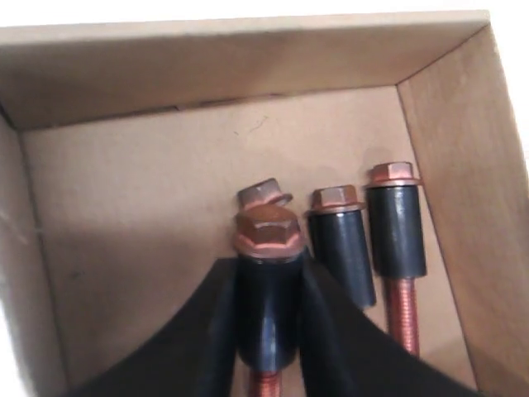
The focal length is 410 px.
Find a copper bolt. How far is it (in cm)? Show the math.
Position in the image: (265, 192)
Opposite edges: (237, 196), (281, 191)
Span in pixels = √((281 - 237)² + (196 - 191)²) = 44 px
Real span ≈ 1.5 cm
Depth = focal length · real span / span in pixels = 410 · 1.5 / 44 = 14.0 cm
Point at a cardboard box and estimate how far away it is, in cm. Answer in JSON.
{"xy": [136, 126], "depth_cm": 12.9}
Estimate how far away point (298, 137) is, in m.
0.148
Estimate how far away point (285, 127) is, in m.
0.147
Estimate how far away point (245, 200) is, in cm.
13.2
